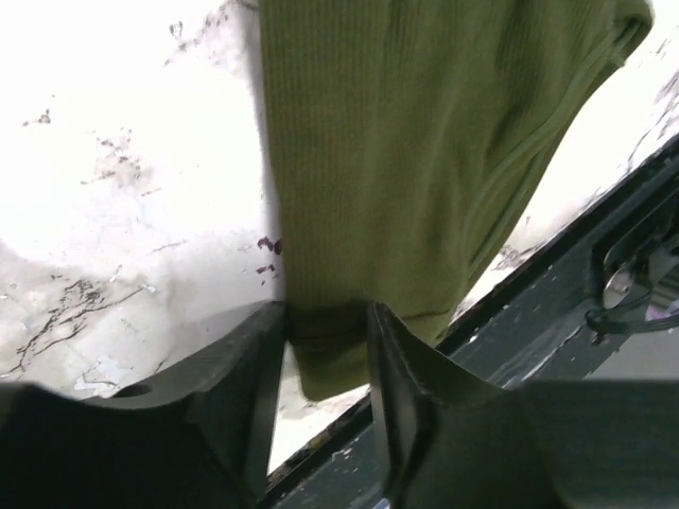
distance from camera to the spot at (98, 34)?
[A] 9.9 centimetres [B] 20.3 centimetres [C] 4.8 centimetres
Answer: A
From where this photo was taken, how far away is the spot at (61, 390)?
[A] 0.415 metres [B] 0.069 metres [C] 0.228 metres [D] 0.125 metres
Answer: D
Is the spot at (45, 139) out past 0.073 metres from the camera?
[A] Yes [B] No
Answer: A
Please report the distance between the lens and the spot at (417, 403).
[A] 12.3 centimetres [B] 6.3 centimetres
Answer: B
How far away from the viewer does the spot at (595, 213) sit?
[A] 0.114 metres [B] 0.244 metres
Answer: B
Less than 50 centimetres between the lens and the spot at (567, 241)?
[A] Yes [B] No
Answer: A
